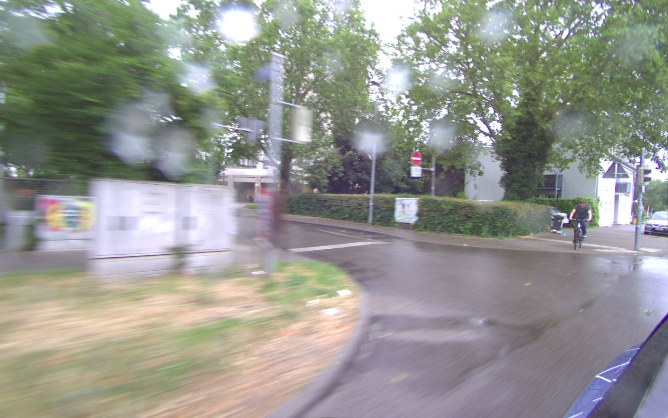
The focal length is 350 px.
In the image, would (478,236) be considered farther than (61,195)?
Yes

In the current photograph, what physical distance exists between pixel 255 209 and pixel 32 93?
21.5m

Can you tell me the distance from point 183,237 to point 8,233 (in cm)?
394

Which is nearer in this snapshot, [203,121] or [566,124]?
[203,121]

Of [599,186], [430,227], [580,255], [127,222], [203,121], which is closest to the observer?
[127,222]

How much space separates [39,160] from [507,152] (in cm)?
1965

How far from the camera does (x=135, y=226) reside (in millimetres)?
5135

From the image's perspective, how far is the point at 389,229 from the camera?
1563cm

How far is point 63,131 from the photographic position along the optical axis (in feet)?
25.4

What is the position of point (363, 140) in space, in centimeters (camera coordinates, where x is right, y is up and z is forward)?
(240, 438, 2422)

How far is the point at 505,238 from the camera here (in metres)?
14.1

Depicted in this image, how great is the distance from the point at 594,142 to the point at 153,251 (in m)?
25.3

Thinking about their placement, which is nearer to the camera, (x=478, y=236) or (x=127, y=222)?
(x=127, y=222)

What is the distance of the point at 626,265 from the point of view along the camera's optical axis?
8995 mm

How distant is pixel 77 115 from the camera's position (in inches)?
265

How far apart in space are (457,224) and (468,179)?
20.7m

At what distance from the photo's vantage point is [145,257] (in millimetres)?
5268

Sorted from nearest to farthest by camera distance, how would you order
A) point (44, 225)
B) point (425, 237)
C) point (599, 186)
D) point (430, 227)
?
point (44, 225) → point (425, 237) → point (430, 227) → point (599, 186)

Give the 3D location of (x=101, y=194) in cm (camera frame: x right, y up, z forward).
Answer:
(-319, 14, 484)

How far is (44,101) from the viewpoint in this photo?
288 inches

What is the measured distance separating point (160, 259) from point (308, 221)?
13887 millimetres

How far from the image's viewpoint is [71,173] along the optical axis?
6.89m

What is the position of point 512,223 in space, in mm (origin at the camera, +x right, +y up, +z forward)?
(7896, -756, 14915)
